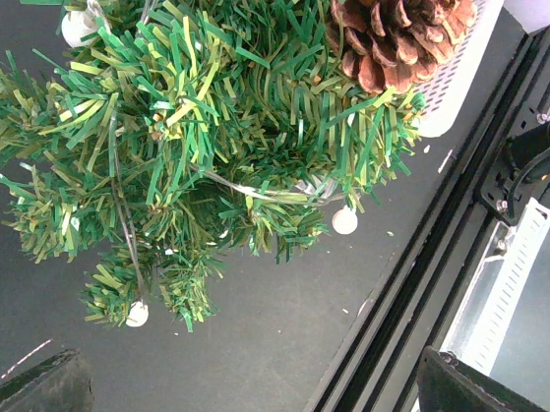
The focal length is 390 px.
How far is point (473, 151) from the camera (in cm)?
50.9
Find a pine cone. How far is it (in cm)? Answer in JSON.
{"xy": [397, 39], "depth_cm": 10.3}
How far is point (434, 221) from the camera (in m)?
0.46
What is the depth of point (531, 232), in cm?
50.6
